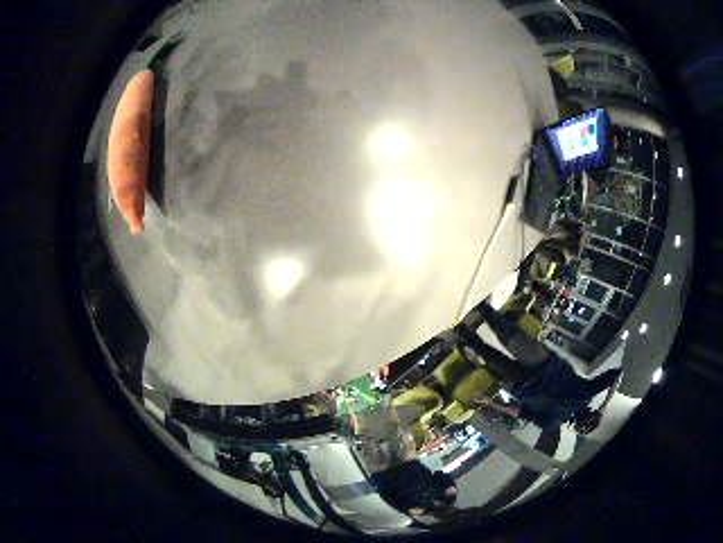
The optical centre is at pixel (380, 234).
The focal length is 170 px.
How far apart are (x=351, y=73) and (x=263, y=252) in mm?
188

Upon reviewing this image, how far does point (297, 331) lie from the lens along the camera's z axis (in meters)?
0.162

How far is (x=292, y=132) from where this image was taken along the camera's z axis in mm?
121

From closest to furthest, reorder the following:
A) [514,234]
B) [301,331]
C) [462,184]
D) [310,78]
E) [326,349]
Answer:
[310,78], [301,331], [326,349], [462,184], [514,234]

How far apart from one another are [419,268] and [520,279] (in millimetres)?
2805

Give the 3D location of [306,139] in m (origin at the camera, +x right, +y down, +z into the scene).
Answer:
(-0.067, -0.075, 0.127)

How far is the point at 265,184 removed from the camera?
0.121m

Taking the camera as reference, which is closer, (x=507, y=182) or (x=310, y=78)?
(x=310, y=78)

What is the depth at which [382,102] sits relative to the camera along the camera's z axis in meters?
0.148

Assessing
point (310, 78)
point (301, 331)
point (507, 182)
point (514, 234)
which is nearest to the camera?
point (310, 78)

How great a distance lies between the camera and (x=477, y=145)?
0.224 metres

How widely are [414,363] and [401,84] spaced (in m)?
1.472

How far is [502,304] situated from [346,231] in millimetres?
1894

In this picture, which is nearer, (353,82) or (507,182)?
(353,82)

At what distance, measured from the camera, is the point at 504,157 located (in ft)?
0.877

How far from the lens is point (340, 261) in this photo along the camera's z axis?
0.553ft

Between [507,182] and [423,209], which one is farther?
[507,182]

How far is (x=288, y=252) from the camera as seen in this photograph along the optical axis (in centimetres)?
14.2

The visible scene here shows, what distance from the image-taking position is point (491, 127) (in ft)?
0.763

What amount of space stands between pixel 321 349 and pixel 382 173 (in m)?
0.229

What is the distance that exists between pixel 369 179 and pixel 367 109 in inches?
2.75

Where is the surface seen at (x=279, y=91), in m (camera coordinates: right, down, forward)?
(-0.091, -0.116, 0.104)

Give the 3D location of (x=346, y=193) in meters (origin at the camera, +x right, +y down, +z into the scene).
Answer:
(-0.036, -0.031, 0.156)
